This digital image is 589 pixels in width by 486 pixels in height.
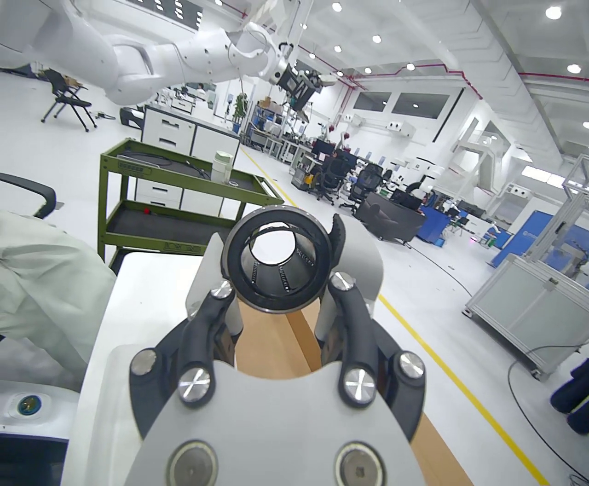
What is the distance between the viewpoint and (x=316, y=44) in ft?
20.57

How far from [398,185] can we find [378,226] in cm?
92.9

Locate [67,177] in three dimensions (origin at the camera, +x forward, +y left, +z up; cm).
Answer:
(192.3, 200.5, 52.7)

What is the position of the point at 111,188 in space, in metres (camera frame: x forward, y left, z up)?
(2.084, 1.690, 0.448)

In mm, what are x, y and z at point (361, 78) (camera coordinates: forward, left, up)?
(7030, -2489, 5175)

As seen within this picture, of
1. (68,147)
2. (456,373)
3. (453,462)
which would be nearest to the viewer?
(453,462)

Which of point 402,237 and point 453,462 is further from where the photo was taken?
point 402,237

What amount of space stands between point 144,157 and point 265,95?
21.951ft

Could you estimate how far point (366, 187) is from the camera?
469.2 centimetres

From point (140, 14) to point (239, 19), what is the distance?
8.480 feet

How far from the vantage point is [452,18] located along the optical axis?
3026mm

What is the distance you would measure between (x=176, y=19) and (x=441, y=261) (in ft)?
29.30

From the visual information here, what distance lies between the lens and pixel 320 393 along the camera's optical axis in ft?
0.19

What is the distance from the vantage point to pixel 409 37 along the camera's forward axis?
4186 mm

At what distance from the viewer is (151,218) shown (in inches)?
45.81

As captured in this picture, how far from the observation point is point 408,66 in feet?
18.29

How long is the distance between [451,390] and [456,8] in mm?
4824

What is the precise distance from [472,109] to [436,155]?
135.3cm

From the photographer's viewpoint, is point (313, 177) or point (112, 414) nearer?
point (112, 414)

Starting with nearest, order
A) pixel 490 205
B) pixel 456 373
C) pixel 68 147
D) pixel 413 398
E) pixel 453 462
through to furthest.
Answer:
pixel 413 398 → pixel 453 462 → pixel 456 373 → pixel 68 147 → pixel 490 205

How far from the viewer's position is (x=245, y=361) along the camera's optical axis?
1.603 ft

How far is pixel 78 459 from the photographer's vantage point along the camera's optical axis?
0.882 feet

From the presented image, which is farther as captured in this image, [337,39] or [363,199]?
[337,39]
